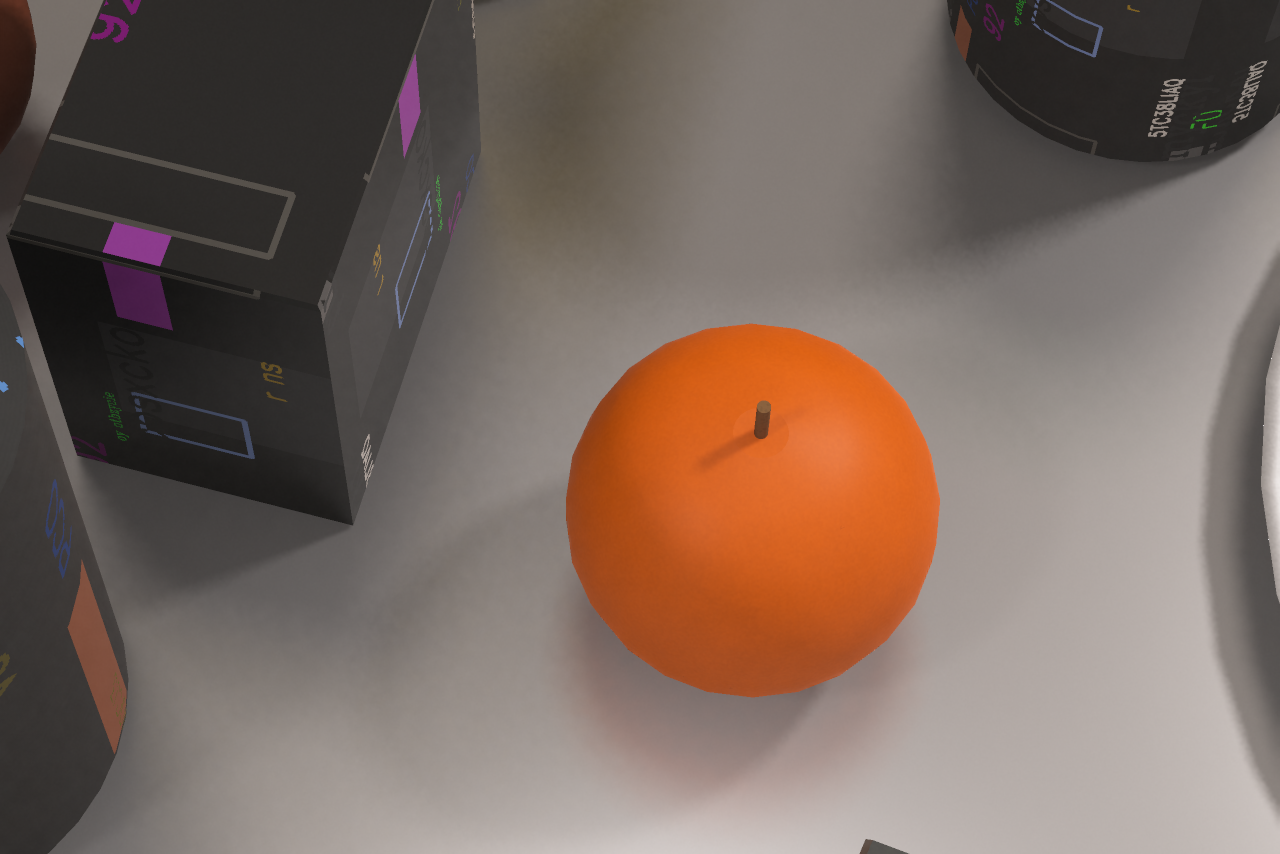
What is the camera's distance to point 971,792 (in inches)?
23.52

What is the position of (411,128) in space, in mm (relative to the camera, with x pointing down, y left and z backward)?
(-55, 42, -580)

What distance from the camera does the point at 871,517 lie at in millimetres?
560

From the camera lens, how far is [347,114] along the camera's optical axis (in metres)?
0.558

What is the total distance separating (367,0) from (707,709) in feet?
0.489

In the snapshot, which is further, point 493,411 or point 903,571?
point 493,411

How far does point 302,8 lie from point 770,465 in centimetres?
11.8

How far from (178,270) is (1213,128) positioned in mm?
224

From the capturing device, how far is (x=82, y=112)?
55.8 cm

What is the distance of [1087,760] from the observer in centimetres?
60.1

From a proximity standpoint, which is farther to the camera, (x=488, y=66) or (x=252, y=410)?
(x=488, y=66)

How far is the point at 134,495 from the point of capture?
62.2 cm

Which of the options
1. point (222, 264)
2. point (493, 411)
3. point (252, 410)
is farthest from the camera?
point (493, 411)

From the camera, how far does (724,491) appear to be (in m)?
0.556

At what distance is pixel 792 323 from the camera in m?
0.642

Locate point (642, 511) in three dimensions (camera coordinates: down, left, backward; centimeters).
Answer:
(1.5, 0.0, -56.0)

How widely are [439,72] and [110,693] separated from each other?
0.130 meters
